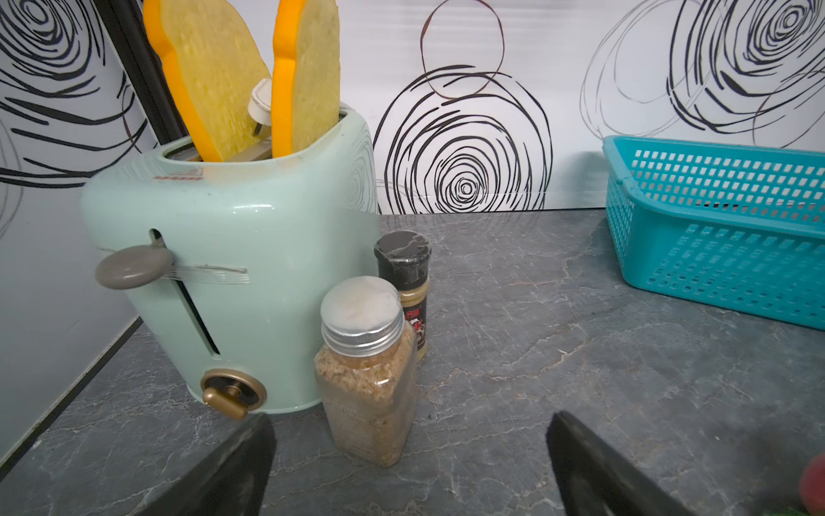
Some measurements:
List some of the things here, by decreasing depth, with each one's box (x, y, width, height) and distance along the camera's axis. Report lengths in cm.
black lid spice bottle: [374, 230, 57, 131], 19.5 cm
yellow bread-shaped sponge: [144, 0, 125, 162], 19.2 cm
yellow bread-shaped sponge: [271, 0, 69, 157], 17.8 cm
square glass spice jar: [315, 276, 103, 191], 14.6 cm
mint green toaster: [82, 105, 297, 314], 14.0 cm

